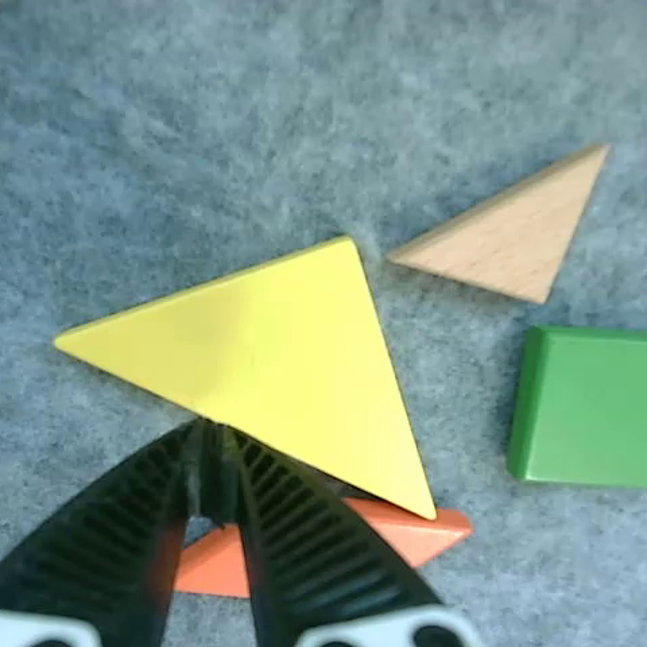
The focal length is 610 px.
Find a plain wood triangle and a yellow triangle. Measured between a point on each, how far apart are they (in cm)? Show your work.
Plain wood triangle: pixel (507, 237), depth ≈ 12.5 cm
Yellow triangle: pixel (260, 357), depth ≈ 13.1 cm
Gap in the image plane ≈ 5.6 cm
Depth gap = 13.1 - 12.5 = 0.6 cm
Straight-line distance = sqrt(gap in the image plane^2 + depth gap^2) = sqrt(5.6^2 + 0.6^2) = 5.6 cm
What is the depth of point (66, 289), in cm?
13.7
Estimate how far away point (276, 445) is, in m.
0.136
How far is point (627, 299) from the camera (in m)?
0.138
